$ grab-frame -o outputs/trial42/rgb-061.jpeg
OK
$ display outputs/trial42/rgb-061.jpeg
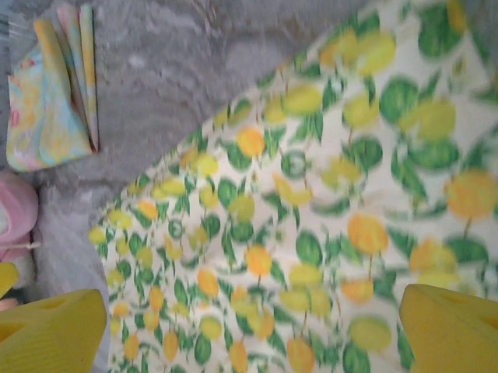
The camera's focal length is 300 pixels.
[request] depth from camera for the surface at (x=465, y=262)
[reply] 14.5 centimeters
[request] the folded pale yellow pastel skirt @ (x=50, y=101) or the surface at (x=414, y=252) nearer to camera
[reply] The surface at (x=414, y=252)
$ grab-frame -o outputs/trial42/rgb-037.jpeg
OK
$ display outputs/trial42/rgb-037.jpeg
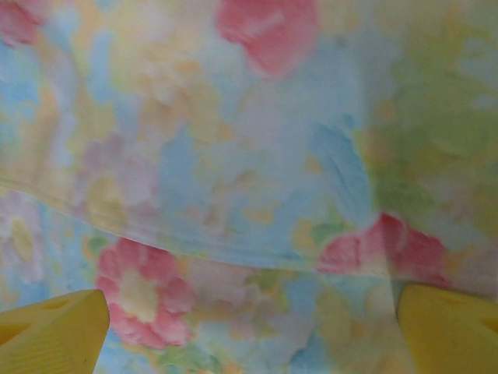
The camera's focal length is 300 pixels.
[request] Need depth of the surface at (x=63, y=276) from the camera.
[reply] 14.7 centimeters
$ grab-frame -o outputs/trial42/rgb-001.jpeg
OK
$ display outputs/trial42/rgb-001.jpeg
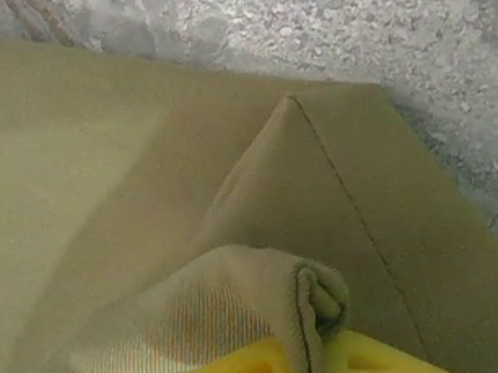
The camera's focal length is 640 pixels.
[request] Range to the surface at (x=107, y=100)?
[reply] 18.0 centimeters
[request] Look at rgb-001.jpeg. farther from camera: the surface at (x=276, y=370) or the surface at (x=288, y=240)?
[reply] The surface at (x=288, y=240)
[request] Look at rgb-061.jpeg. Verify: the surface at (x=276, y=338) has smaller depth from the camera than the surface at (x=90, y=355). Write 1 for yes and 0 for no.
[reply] 0
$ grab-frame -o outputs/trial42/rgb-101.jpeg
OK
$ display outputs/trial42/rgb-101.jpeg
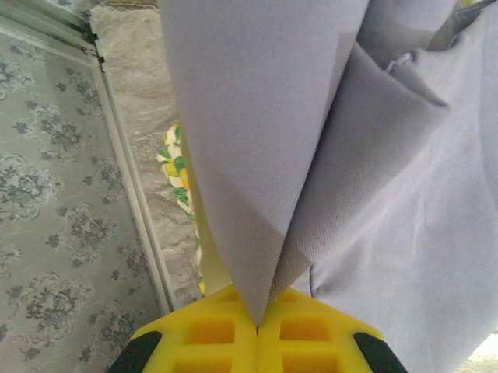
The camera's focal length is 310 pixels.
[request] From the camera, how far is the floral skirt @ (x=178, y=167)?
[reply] 30.6 centimeters
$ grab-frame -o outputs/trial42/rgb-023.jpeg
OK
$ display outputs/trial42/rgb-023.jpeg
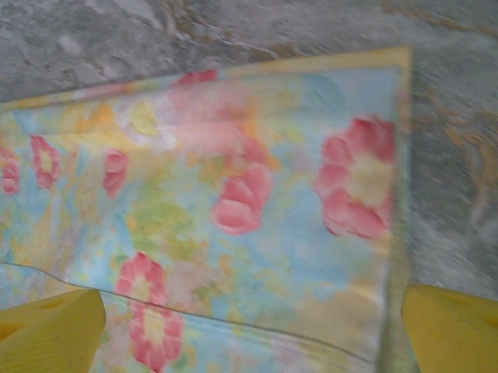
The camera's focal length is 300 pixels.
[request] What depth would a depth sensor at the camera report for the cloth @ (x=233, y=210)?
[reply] 15.6 centimeters
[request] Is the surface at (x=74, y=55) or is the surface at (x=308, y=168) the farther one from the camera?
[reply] The surface at (x=74, y=55)
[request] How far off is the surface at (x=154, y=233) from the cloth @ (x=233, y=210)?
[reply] 5.8 centimeters
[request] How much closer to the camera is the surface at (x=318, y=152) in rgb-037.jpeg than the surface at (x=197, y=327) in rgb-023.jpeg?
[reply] 6.6 centimeters
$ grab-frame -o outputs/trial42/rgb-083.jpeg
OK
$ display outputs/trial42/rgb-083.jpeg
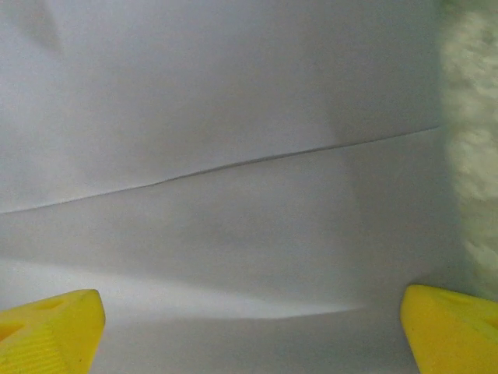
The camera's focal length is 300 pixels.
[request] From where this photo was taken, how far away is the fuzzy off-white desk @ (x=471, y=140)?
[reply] 8.3 centimeters
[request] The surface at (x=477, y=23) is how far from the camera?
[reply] 7.8 centimeters
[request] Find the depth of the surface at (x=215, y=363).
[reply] 12.9 centimeters
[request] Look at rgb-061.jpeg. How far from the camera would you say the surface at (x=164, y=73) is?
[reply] 29.9 centimeters
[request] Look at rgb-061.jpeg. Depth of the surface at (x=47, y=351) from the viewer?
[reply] 7.0 centimeters
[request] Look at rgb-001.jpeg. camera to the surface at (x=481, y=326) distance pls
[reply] 13.3 centimeters
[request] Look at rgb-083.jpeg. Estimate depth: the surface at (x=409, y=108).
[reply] 8.7 centimeters
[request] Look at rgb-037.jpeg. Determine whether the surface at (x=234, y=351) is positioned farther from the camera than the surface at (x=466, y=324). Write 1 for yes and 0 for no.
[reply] 1
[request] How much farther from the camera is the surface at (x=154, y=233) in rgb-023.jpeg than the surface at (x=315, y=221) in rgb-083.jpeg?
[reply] 7.9 centimeters
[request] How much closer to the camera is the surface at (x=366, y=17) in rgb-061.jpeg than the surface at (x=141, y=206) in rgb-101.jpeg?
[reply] 21.4 centimeters
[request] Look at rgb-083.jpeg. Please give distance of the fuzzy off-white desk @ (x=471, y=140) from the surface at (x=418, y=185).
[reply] 1.8 centimeters
